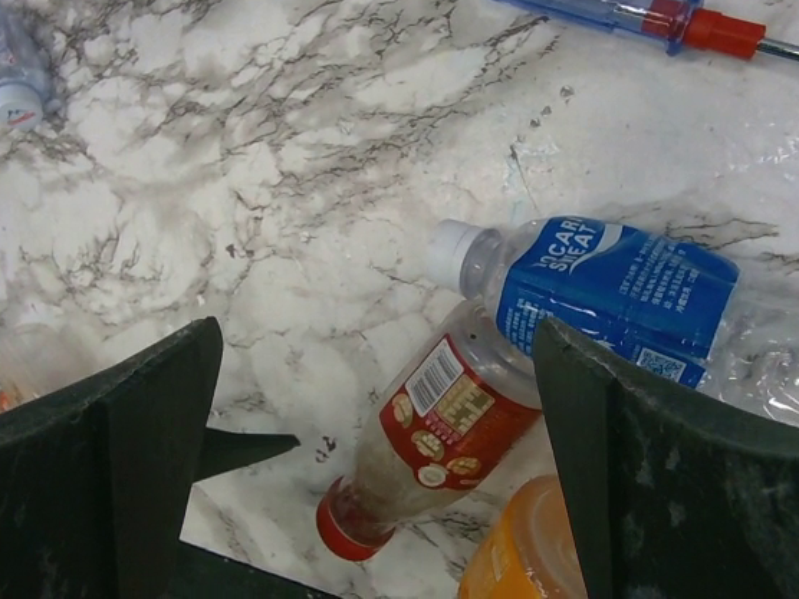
Question: Explaining to a person looking back at the camera: is the blue-labelled bottle seen at <671, 305> on their left or right relative to the orange bottle seen at <525, 559>?
Answer: Left

Question: If motion from the blue-labelled bottle seen at <671, 305>'s position to the orange bottle seen at <525, 559>'s position continued one more equal step, would it end up to the right or left of the orange bottle seen at <525, 559>?
Answer: Left

